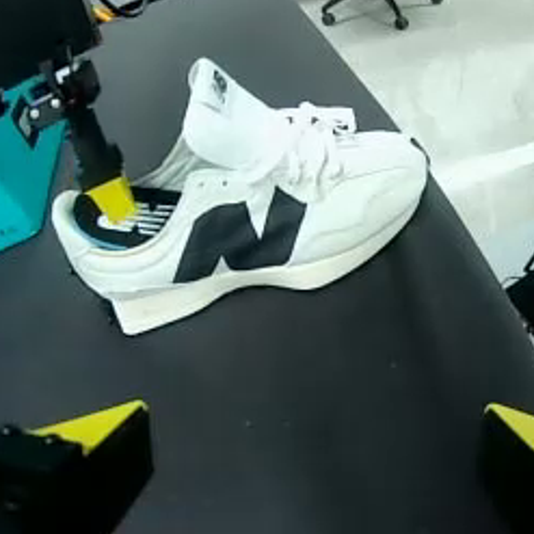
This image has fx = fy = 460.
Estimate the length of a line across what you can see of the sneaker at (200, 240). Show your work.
True size ~ 23.9 cm
Edges: (120, 319), (337, 108)
Size in pixels = sqrt((337 - 120)**2 + (319 - 108)**2) = 303 px
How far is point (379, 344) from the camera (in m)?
0.316
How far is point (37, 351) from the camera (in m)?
0.361
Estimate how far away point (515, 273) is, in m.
1.040
